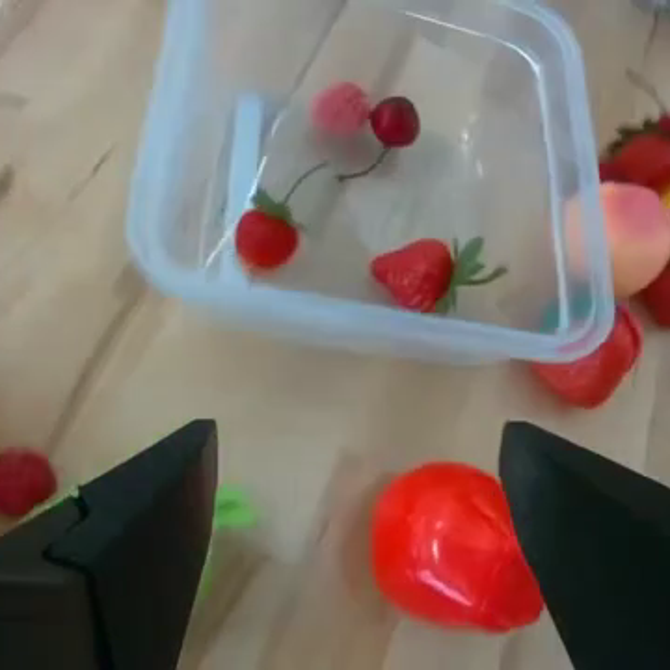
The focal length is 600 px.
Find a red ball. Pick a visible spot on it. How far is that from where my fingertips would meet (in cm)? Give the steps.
Where the fingertips would meet: pixel (362, 446), depth ≈ 11.0 cm
Red ball: pixel (453, 548), depth ≈ 19.0 cm
Ahead = object depth - fingertip depth = 19.0 - 11.0 = 8.0 cm
Right of the fingertips ≈ 3.6 cm
Down from the fingertips ≈ 4.7 cm
Distance = sqrt(ahead^2 + right^2 + down^2) = sqrt(8.0^2 + 3.6^2 + 4.7^2) = 10.0 cm
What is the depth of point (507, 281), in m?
0.291
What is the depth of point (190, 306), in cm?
24.7
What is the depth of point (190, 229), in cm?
25.9
